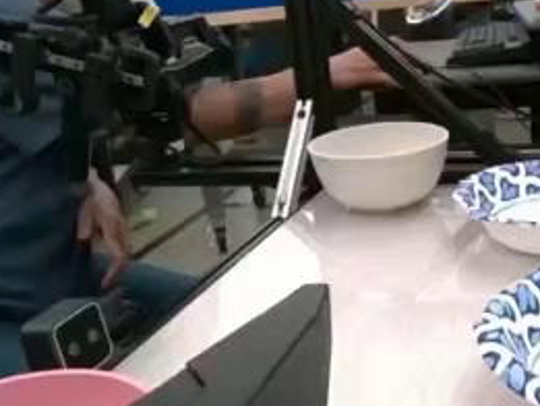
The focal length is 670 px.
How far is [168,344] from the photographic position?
0.53m

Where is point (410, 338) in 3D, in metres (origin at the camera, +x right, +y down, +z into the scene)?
(0.103, 0.098, 0.477)

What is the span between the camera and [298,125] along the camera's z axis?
854 millimetres

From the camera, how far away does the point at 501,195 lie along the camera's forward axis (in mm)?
610

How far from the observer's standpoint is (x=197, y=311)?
1.896ft

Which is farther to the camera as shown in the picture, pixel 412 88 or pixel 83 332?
pixel 412 88

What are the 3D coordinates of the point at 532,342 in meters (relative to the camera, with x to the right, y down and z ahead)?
(0.159, 0.085, 0.385)

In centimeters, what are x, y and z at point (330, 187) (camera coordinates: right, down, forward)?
(6.6, -1.6, 70.8)

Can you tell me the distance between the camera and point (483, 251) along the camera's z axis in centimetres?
58.9

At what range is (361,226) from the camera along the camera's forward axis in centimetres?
70.2

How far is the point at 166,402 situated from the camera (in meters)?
0.07

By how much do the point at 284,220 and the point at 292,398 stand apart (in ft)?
2.22

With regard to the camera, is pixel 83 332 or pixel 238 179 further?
pixel 238 179

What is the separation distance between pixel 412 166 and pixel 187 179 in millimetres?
407

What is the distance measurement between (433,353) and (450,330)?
0.03m

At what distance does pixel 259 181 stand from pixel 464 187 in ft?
1.14

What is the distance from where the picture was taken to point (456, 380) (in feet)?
1.37

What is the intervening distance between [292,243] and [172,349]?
20.9 centimetres

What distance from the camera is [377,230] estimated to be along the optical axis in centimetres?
68.2

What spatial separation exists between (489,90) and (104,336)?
835 mm
